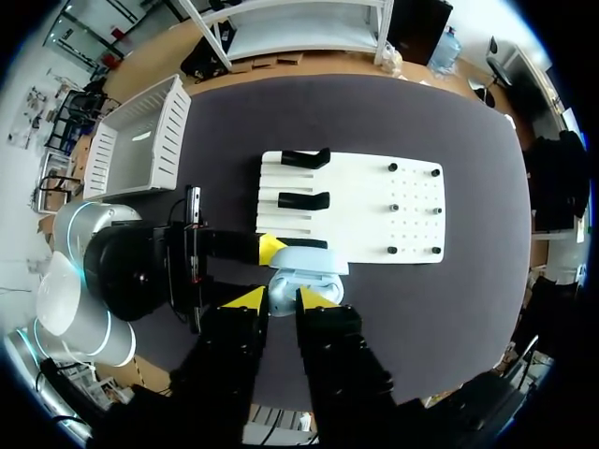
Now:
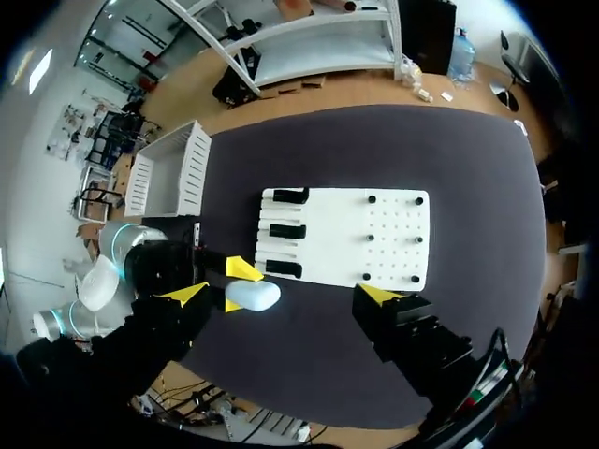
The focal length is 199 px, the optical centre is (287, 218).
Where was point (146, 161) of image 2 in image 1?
[109, 131]
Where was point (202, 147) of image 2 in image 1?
[181, 107]
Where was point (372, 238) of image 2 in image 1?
[396, 207]
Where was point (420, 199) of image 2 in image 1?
[437, 171]
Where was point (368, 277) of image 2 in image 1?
[394, 250]
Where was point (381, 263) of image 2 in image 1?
[404, 234]
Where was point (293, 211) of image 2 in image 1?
[303, 178]
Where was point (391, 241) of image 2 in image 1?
[412, 212]
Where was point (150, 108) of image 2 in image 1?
[112, 85]
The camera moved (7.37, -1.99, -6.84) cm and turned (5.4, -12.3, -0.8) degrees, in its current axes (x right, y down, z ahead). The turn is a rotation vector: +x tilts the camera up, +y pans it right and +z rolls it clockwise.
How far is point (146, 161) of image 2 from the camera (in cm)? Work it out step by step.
Match in image 1: (109, 131)
Lens distortion: too large to triangulate
Depth by eye ≈ 55.0 cm
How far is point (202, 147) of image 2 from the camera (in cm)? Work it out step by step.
Match in image 1: (181, 107)
Lens distortion: too large to triangulate
Depth by eye ≈ 44.1 cm
